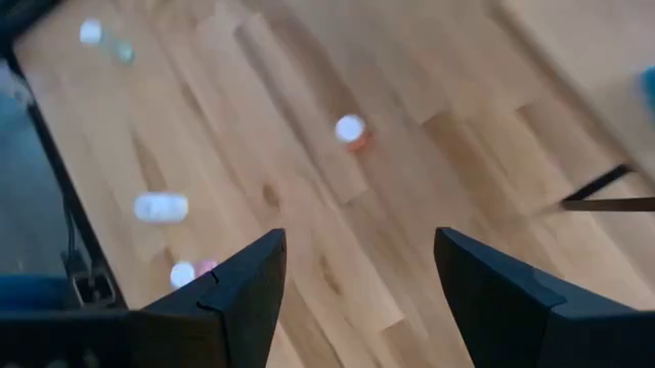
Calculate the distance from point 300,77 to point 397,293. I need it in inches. approximately 11.3 inches
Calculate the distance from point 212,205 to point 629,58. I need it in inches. approximately 19.8 inches
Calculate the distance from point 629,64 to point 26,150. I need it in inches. approximately 31.3 inches
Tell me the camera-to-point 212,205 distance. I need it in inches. approximately 16.8 inches
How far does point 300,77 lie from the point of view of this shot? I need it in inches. approximately 16.4 inches
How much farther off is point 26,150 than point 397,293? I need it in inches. approximately 4.8 inches
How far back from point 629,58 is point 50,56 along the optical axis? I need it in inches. approximately 6.1 inches
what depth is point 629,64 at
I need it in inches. approximately 13.7 inches
